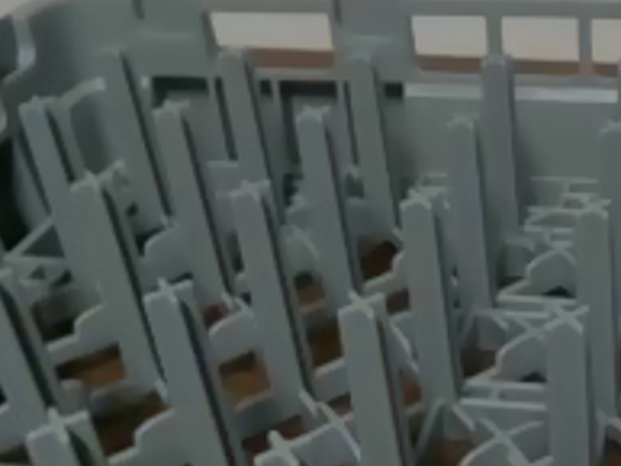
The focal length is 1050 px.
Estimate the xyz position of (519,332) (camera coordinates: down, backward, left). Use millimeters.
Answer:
(36, -371, -75)

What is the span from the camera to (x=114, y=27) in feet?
1.703

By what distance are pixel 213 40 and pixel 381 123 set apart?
4.63 inches

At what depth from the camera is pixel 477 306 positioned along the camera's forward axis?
0.389 metres

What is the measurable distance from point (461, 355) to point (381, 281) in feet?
0.186

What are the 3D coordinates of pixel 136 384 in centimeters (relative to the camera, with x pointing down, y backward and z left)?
(5.3, -39.2, 5.8)

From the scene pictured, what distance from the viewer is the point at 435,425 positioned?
34.4 cm

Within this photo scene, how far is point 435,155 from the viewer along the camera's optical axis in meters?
0.483

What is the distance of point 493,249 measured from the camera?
42.1cm

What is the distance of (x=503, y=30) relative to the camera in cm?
44.3

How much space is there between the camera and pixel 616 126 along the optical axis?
0.330m

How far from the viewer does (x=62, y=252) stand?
0.497 meters

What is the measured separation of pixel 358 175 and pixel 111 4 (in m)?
0.138

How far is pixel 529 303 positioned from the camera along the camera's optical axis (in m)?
0.387

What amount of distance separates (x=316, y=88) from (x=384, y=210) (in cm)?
7.3

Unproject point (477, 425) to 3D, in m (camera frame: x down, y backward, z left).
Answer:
(0.062, -0.331, -0.054)
